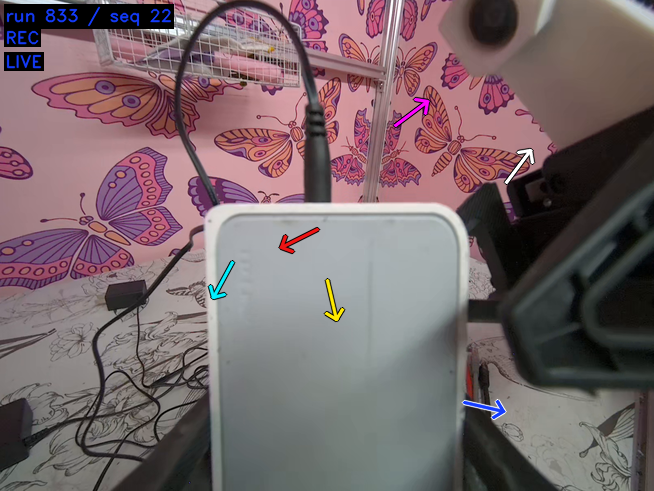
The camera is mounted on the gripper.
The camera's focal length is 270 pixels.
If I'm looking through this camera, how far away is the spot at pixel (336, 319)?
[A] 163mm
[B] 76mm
[B]
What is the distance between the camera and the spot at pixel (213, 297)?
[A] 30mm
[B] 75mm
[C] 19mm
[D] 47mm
[B]
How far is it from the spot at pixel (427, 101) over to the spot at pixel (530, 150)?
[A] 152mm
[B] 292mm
[B]
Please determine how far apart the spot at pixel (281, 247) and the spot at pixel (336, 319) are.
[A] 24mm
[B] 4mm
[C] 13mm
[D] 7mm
[A]
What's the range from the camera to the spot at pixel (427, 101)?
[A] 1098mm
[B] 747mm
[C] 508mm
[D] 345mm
[B]
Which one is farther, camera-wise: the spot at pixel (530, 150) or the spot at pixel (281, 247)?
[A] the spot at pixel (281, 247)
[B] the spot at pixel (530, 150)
[B]
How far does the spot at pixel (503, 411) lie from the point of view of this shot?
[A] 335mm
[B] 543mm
[A]
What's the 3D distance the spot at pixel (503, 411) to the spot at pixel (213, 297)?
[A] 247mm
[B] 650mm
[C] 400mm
[C]
